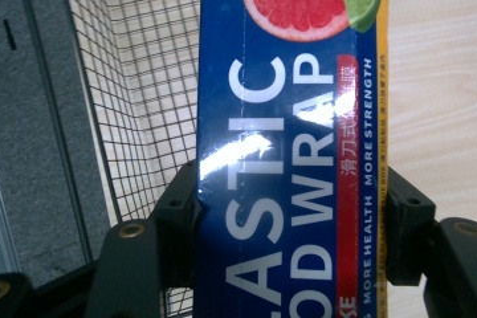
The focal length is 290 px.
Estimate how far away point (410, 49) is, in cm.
27.0
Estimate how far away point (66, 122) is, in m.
0.96
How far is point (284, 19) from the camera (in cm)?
7.6
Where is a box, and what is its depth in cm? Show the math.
Position in the image: (292, 93)
Edges: (198, 158), (386, 158)
Size in pixels = 386 - 198 = 188 px
Actual size ≈ 5.0 cm
Distance = focal length × actual size / size in pixels = 290 × 5.0 / 188 = 7.7 cm
